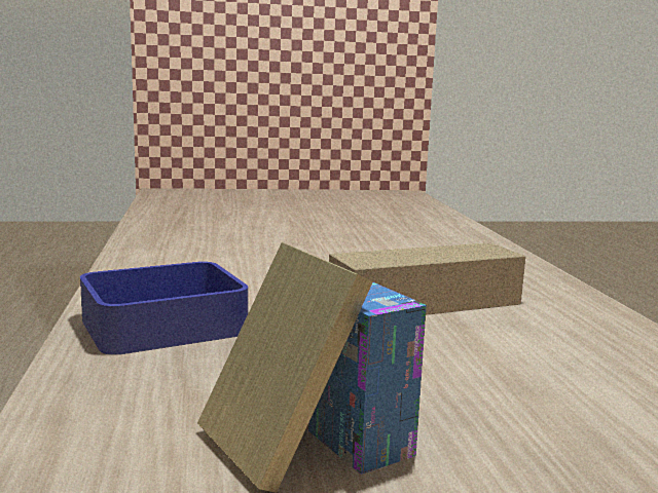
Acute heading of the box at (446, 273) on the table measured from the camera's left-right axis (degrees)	23°
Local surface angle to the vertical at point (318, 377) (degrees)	0°
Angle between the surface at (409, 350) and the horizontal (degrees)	90°
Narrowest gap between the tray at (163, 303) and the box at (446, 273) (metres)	0.110 meters
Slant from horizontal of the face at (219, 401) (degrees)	62°
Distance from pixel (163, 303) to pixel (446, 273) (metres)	0.309 meters
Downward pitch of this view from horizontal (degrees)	14°
